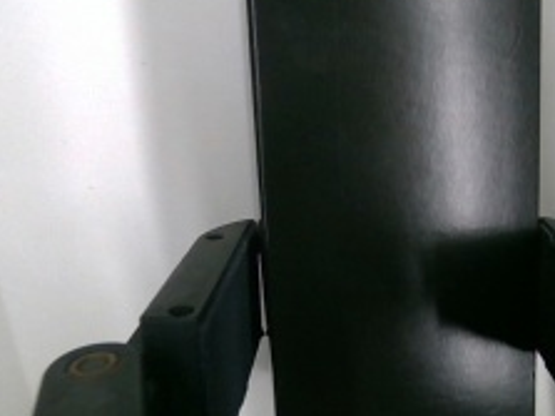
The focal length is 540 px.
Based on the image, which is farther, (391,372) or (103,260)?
(103,260)

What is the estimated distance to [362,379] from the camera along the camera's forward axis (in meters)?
0.077

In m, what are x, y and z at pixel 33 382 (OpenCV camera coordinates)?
(-0.062, 0.045, 0.146)

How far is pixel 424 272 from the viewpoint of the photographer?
7.7 centimetres

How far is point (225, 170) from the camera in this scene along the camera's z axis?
0.141 meters

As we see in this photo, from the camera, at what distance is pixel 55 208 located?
14.0 cm

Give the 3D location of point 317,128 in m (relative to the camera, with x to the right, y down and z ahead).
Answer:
(0.006, -0.011, 0.075)

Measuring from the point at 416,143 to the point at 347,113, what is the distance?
11mm

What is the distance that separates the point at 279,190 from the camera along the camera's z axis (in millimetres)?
75

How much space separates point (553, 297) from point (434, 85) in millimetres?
37

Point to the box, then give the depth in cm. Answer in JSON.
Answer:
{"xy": [396, 110], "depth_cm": 7.5}

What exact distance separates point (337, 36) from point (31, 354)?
116mm

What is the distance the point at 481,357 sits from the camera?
7.8cm

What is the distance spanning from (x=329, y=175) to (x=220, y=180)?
7.0 centimetres

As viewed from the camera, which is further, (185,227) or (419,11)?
(185,227)

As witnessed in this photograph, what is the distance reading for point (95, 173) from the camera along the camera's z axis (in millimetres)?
139

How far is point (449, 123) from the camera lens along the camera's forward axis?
0.076m
